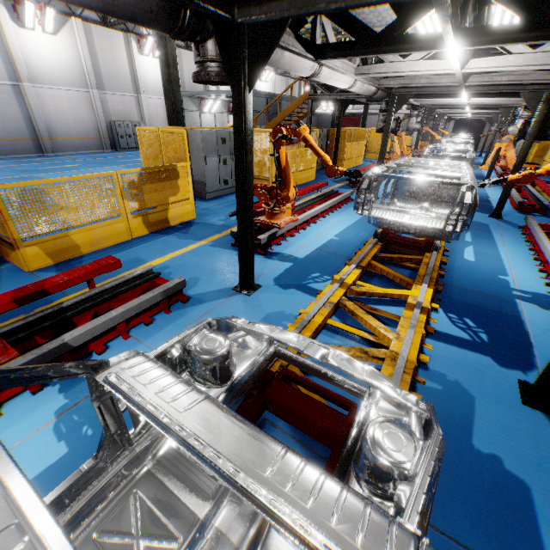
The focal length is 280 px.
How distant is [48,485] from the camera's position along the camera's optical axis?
2.11 metres

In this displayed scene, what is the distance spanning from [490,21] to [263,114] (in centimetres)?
2093

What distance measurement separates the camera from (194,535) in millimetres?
1607

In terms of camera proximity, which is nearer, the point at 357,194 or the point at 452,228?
the point at 452,228

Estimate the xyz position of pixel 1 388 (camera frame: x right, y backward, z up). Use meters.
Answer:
(-1.02, -1.02, -0.42)

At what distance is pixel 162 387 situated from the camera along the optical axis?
55.2 inches

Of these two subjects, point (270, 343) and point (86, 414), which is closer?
point (270, 343)

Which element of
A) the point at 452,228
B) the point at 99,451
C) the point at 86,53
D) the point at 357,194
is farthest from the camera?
the point at 86,53

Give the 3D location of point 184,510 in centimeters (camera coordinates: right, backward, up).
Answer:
(-57, -173, -148)

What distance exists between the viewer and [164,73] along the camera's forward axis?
9078 millimetres

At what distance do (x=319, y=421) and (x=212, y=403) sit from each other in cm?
120

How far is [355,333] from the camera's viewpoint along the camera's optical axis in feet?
12.0

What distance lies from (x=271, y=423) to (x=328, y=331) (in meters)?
1.54

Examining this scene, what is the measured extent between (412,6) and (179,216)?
617 centimetres

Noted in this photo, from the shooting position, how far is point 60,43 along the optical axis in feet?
58.9

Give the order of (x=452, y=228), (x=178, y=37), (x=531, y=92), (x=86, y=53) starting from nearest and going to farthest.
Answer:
(x=178, y=37)
(x=452, y=228)
(x=531, y=92)
(x=86, y=53)

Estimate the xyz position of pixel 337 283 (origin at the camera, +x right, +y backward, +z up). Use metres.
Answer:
(1.00, -4.41, -0.13)

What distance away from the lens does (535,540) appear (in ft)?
6.28

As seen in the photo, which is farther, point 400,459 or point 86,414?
point 86,414

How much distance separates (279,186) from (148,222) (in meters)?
3.35

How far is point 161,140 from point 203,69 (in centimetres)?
495

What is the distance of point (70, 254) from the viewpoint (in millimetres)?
5449

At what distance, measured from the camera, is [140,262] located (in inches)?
213
